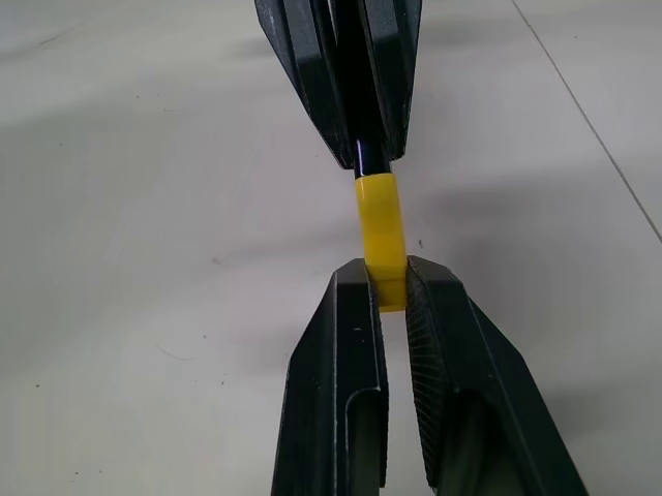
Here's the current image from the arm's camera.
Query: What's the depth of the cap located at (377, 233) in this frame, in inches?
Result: 4in.
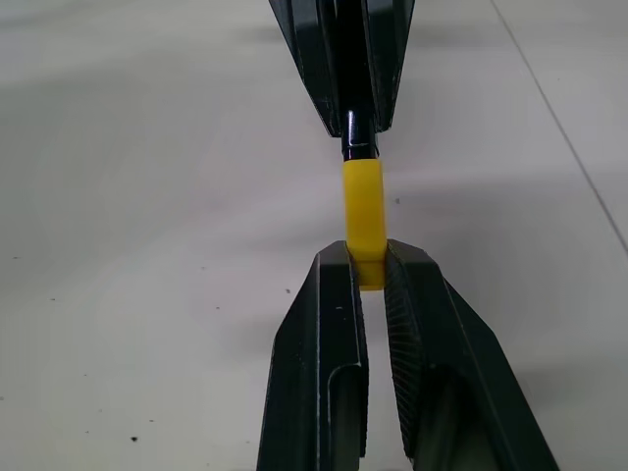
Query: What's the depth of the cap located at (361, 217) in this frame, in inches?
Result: 4in.
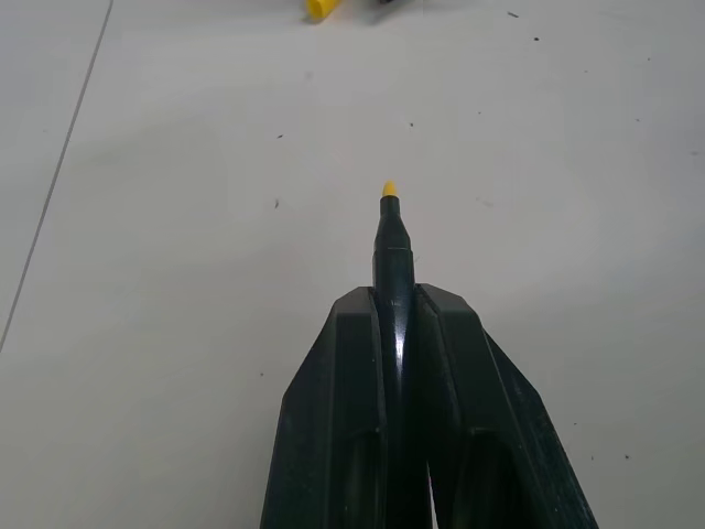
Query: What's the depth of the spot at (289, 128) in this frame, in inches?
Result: 8in.
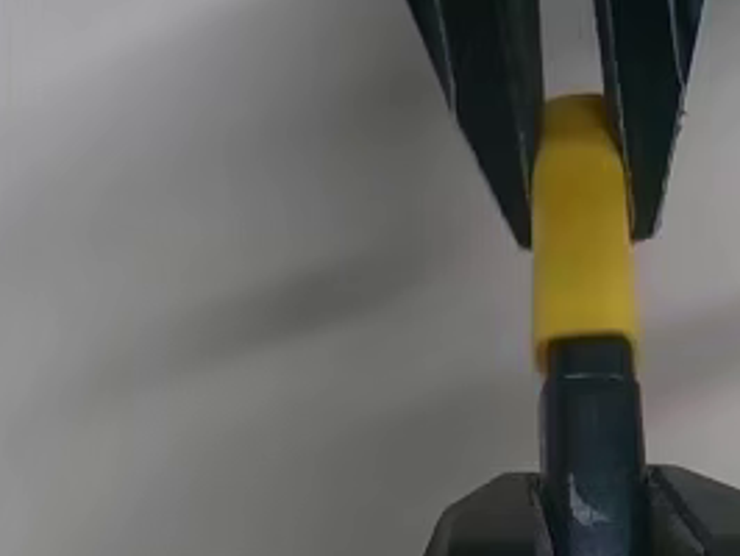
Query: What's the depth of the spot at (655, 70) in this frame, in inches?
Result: 4in.
